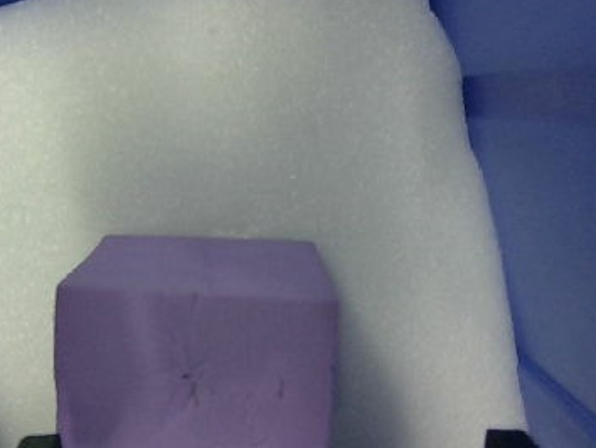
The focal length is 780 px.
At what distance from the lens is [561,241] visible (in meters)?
0.183

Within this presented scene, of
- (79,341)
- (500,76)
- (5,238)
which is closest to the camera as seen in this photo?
(79,341)

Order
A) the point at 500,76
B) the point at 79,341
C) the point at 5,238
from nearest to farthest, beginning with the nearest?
the point at 79,341
the point at 500,76
the point at 5,238

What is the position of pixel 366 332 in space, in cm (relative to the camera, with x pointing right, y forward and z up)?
(1.9, 22.9, -3.1)

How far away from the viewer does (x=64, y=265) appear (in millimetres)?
219

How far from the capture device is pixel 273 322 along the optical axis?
0.162m

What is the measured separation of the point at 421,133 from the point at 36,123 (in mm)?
107

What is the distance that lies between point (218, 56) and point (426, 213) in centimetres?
7.3

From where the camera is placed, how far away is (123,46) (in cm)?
20.9

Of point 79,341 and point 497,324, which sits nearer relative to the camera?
point 79,341

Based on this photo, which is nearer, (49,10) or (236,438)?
(236,438)

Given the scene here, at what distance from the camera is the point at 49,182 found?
0.214 meters

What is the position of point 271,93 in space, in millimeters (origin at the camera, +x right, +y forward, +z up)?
(-7, 215, 36)

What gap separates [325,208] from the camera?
222 mm

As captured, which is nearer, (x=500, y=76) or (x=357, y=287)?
(x=500, y=76)

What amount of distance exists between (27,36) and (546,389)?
0.168m

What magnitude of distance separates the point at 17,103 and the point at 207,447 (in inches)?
4.29

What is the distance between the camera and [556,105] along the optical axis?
0.541ft

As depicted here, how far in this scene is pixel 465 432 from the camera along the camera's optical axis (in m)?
0.237

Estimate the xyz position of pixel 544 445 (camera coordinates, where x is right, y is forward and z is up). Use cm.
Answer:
(6.7, 22.5, -6.0)

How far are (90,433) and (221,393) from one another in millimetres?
29

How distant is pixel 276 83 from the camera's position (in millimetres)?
214

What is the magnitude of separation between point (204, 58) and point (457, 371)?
0.377 feet
